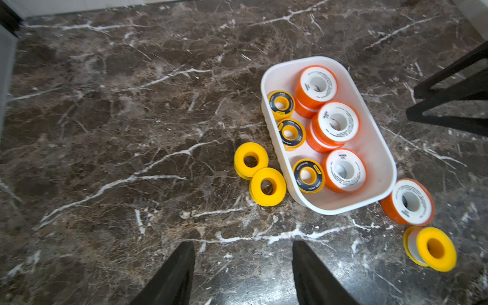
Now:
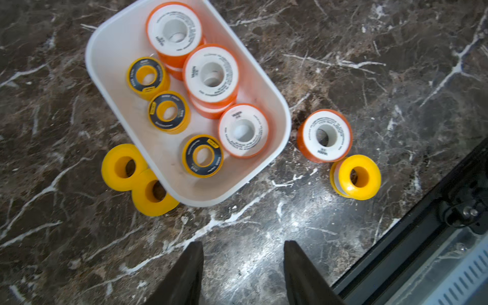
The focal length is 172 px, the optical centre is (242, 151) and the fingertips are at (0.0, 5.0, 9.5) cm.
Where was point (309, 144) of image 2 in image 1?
[395, 202]
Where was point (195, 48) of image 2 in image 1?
[330, 100]
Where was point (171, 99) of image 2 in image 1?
[295, 126]
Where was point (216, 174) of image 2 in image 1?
[314, 194]
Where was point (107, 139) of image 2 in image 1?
[236, 134]
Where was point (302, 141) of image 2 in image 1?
[389, 197]
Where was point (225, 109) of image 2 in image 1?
[335, 148]
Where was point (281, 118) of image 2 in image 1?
[387, 173]
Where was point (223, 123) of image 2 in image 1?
[331, 157]
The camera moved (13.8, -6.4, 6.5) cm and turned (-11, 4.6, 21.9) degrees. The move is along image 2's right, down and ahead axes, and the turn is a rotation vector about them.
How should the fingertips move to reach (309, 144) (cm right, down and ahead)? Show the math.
Same point in image 1: (395, 202)
Lens distortion: small
With the camera's turn undone = (395, 202) rotated by (11, -4.6, -21.9) degrees = (373, 113)
Parallax in x = 373 - 309 = 64 px
Pixels from centre = 373 - 242 = 131 px
Depth = (focal length × move right - pixels from centre × move ahead) / parallax = (172 × 13.8 - 131 × 6.5) / 64 = (2373.6 - 851.5) / 64 = 1522.1 / 64 = 23.8 cm
Right of the camera = (x - centre x) × depth / focal length = (309 - 242) × 23.8 / 172 = 9.3 cm
Down from the camera = (y - centre y) × depth / focal length = (144 - 151) × 23.8 / 172 = -1.0 cm
From the fingertips = (right, down, depth) - fingertips = (9.3, -1.0, 23.8) - (0.0, 5.0, 9.5) = (9.3, -6.0, 14.3) cm
Is that point where the fingertips would close? no
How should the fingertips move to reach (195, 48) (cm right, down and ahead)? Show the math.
Same point in image 1: (330, 100)
Lens distortion: small
With the camera's turn undone = (330, 100) rotated by (11, -4.6, -21.9) degrees = (288, 35)
Parallax in x = 288 - 195 = 93 px
Pixels from centre = 288 - 242 = 46 px
Depth = (focal length × move right - pixels from centre × move ahead) / parallax = (172 × 13.8 - 46 × 6.5) / 93 = (2373.6 - 299) / 93 = 2074.6 / 93 = 22.3 cm
Right of the camera ≈ -6.1 cm
Down from the camera ≈ -12.6 cm
From the fingertips = (right, down, depth) - fingertips = (-6.1, -12.6, 22.3) - (0.0, 5.0, 9.5) = (-6.1, -17.6, 12.8) cm
Is that point where the fingertips would close? no
